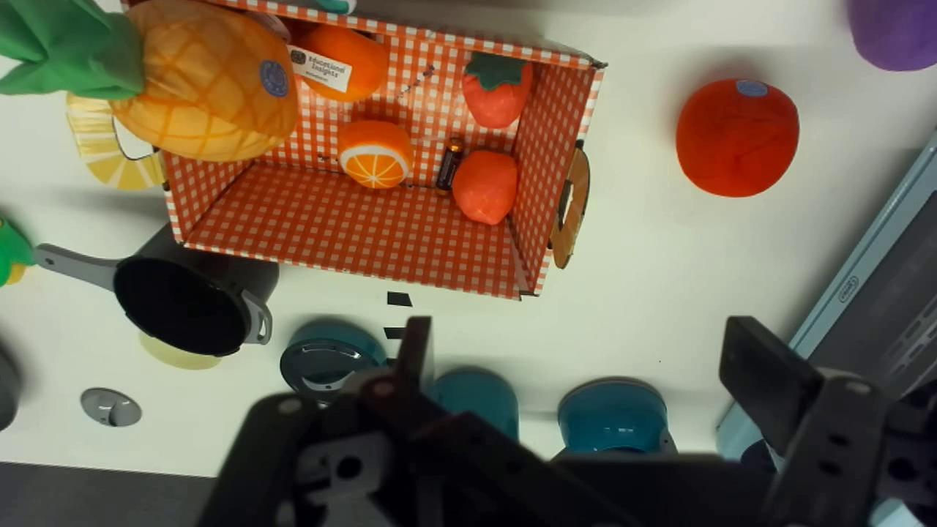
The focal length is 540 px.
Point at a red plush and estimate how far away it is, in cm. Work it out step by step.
Pixel: (737, 137)
Edge pixels: (737, 78), (737, 197)
Apparent span = 197 − 78 = 119 px
Actual span ≈ 7.9 cm
Distance = focal length × actual span / apparent span = 540 × 7.9 / 119 = 35.8 cm
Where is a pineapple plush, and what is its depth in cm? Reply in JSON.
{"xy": [211, 80], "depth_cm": 26.2}
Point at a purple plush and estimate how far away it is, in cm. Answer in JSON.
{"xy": [896, 33], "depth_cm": 31.6}
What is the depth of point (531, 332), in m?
0.569
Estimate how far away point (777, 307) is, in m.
0.526
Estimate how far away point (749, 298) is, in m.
0.521
